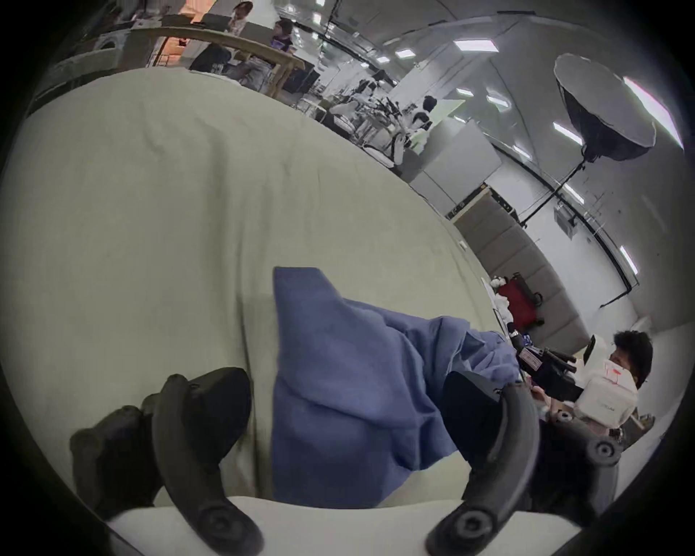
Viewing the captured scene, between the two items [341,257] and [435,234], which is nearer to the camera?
[341,257]

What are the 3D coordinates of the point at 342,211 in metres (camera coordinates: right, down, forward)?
(-0.008, -0.100, 0.296)

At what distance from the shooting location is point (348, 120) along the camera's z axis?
9.597 feet

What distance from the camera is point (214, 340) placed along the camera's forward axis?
0.322 ft

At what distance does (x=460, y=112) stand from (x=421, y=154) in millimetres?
6563

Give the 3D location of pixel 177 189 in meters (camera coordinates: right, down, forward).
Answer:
(-0.152, -0.080, 0.131)

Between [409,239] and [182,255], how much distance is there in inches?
15.70

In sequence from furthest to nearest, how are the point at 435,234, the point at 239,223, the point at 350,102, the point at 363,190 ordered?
the point at 350,102 → the point at 435,234 → the point at 363,190 → the point at 239,223

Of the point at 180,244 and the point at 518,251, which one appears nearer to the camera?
the point at 180,244

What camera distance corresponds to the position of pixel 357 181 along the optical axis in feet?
1.458

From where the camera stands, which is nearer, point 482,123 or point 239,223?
point 239,223

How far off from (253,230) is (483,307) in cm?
64.5

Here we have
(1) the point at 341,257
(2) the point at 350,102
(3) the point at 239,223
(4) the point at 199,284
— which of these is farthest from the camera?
(2) the point at 350,102

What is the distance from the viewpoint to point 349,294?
0.647 feet

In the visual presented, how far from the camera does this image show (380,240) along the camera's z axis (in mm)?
319

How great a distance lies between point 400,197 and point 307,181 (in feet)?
1.430

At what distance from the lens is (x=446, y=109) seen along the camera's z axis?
250.3cm

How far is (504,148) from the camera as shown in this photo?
17.787 ft

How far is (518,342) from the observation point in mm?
602

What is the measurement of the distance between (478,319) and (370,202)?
0.376 metres

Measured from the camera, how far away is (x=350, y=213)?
1.008 ft

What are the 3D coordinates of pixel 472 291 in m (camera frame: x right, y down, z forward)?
(0.370, 0.039, 0.541)

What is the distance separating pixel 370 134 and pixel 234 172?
12.581ft
